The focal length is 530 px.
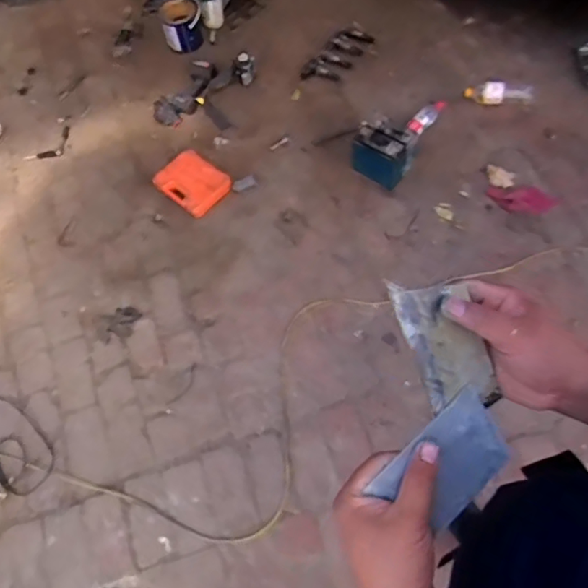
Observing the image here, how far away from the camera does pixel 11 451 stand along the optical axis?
1.538 m

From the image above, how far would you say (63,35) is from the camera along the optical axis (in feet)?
7.413

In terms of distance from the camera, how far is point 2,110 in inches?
82.17

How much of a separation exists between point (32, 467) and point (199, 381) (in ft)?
1.723

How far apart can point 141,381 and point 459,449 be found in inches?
52.88

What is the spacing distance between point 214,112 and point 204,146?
0.151 meters

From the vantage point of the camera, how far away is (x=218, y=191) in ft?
6.110

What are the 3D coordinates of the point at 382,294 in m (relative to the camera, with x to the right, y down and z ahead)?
(0.289, 0.001, 1.720)

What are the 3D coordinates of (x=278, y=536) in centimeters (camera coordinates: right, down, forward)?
(-4.2, 65.0, 141.3)

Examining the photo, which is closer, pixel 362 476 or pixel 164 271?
pixel 362 476

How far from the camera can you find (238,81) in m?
2.069

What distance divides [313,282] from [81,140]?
3.545 feet

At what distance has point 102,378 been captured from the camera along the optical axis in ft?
5.419

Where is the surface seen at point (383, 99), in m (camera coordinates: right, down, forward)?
(0.357, -0.779, 2.109)

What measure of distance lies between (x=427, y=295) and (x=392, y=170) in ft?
4.941

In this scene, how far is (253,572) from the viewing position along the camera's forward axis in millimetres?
1392

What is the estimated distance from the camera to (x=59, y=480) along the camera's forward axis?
4.893 feet

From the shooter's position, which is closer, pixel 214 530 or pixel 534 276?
pixel 214 530

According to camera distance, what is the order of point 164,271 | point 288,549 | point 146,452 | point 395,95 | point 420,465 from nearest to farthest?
point 420,465, point 288,549, point 146,452, point 164,271, point 395,95

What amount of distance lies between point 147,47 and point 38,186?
2.415 feet

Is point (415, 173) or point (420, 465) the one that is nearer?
point (420, 465)

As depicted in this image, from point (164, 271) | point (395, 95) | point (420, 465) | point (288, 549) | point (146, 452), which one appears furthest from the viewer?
point (395, 95)

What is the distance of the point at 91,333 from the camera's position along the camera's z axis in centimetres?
172.1
